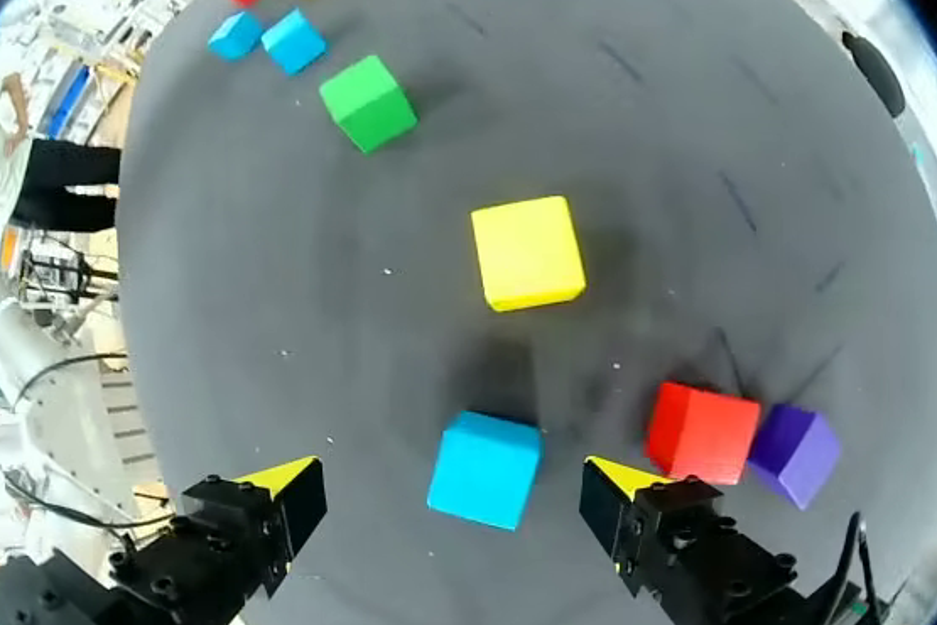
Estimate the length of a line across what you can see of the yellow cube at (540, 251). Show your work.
True size ≈ 3.1 cm
Edges: (478, 262), (578, 246)
Apparent size = √((578 − 478)² + (262 − 246)²) = 101 px
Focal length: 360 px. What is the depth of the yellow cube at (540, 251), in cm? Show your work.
Depth = focal length × true size / apparent size = 360 × 3.1 / 101 = 11.0 cm
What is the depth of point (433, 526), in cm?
13.9
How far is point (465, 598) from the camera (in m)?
0.135
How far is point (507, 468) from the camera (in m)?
0.103
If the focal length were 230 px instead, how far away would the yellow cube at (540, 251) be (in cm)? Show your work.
Depth = focal length × true size / apparent size = 230 × 3.1 / 101 = 7.1 cm
